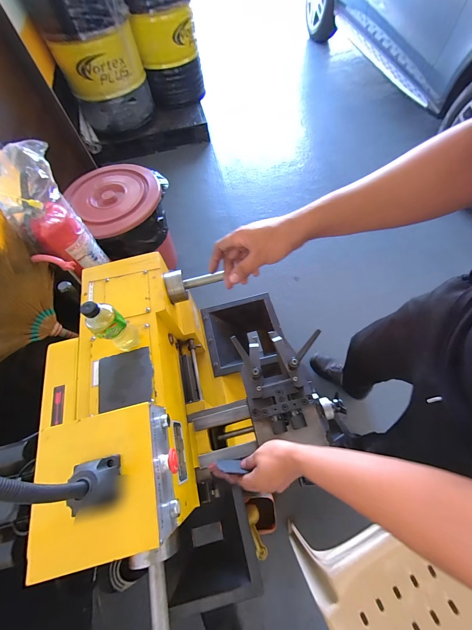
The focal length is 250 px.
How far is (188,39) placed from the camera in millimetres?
1978

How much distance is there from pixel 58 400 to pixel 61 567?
290 millimetres

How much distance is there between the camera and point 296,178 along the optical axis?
1847mm

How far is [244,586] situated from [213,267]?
84.4cm

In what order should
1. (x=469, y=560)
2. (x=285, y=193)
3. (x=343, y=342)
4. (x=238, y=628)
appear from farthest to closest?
(x=285, y=193)
(x=343, y=342)
(x=238, y=628)
(x=469, y=560)

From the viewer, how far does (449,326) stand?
45.5cm

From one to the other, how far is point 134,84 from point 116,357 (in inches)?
93.74

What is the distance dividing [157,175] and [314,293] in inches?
40.22

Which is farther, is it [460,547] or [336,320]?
[336,320]

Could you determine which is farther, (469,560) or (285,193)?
(285,193)

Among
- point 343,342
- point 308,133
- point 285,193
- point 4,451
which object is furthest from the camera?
point 308,133

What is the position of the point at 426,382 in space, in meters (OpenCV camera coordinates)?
(0.386, 0.136, 0.507)

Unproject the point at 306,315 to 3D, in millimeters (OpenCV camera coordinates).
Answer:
(387, 1, 1370)

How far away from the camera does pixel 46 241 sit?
0.838 metres

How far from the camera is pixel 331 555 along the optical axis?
65.3cm

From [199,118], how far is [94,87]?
0.784m

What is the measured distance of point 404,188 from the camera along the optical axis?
0.316m

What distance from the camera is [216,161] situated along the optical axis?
2049 millimetres

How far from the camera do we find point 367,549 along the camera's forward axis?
2.087 ft

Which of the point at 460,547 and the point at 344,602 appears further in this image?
the point at 344,602

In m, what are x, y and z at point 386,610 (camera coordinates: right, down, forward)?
(0.356, 0.700, 0.593)

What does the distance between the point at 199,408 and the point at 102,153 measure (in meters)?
2.374

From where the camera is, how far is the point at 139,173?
4.120 ft
